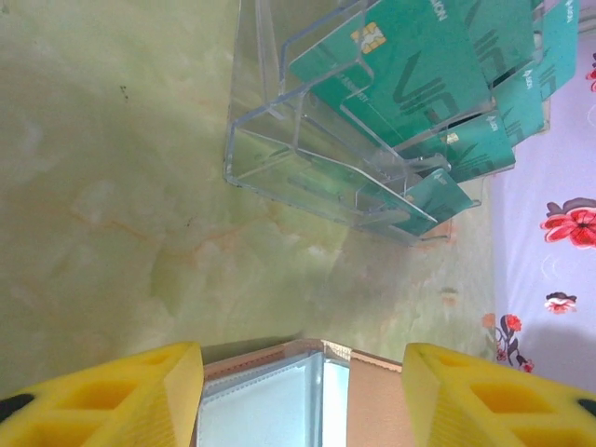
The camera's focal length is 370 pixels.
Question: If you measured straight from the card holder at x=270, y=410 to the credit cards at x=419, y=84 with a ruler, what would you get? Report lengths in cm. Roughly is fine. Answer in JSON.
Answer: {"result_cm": 14}

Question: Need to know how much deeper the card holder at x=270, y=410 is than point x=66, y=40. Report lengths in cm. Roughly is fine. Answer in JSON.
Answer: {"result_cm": 5}

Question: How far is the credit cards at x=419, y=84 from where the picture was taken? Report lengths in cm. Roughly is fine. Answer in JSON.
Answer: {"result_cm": 15}

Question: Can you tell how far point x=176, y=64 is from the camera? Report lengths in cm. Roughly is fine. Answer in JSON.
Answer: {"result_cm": 12}

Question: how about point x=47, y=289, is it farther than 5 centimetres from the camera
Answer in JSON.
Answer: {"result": true}

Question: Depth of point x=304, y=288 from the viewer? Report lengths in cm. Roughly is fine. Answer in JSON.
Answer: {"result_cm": 17}

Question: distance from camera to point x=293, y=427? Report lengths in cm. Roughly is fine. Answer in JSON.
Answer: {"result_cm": 16}

